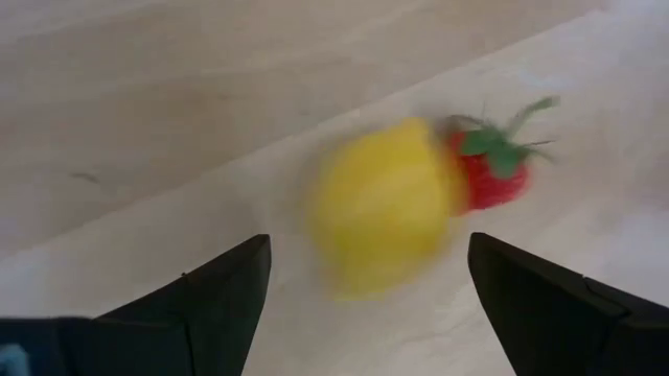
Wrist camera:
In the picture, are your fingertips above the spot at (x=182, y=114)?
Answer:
No.
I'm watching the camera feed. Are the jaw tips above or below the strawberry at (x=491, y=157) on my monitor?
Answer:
Below.
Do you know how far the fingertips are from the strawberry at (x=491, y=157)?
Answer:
6.2 cm.
